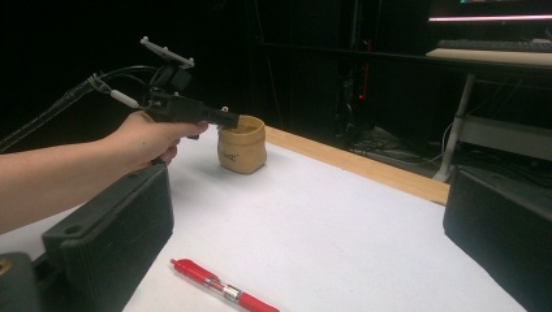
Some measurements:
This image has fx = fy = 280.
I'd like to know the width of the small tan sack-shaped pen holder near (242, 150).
78 mm.

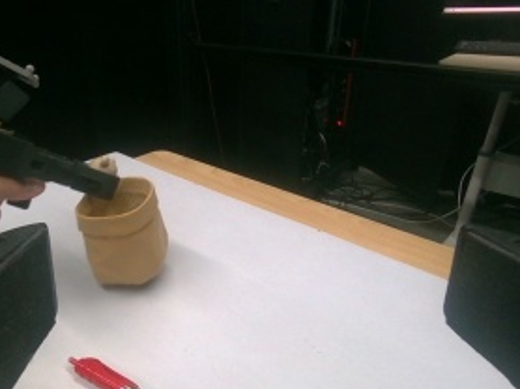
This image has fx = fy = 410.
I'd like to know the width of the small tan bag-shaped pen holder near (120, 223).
69 mm.

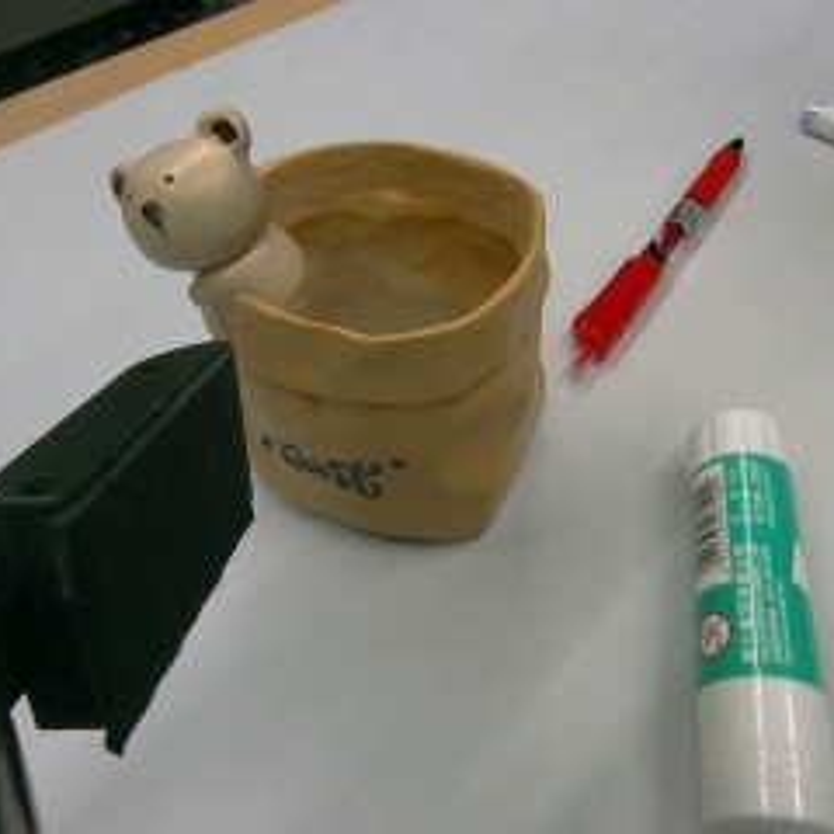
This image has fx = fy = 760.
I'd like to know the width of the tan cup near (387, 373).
66 mm.

